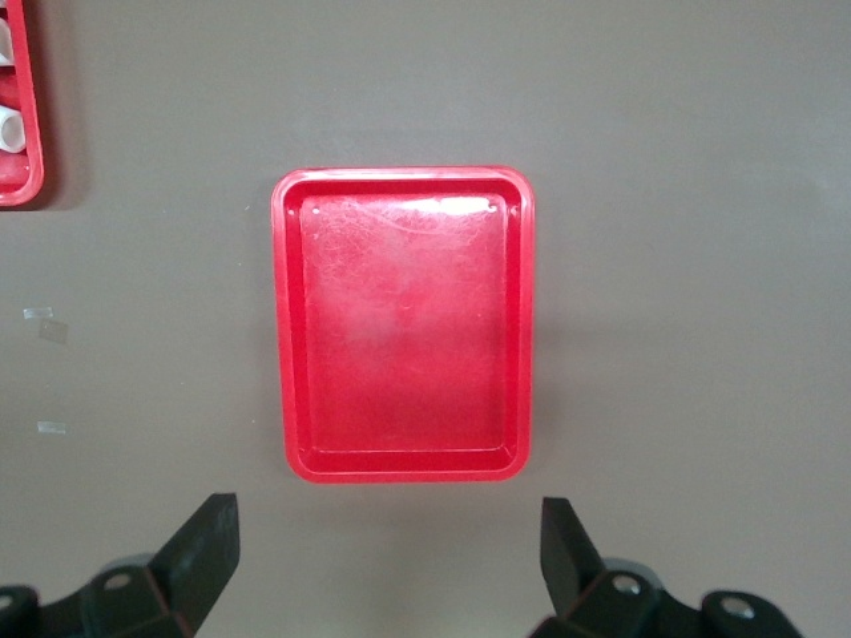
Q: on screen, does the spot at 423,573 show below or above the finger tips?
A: below
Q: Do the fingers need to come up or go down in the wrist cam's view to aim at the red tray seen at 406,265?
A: up
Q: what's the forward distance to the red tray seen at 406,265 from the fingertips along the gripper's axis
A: ~39.8 centimetres
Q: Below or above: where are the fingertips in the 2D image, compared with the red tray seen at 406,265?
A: below
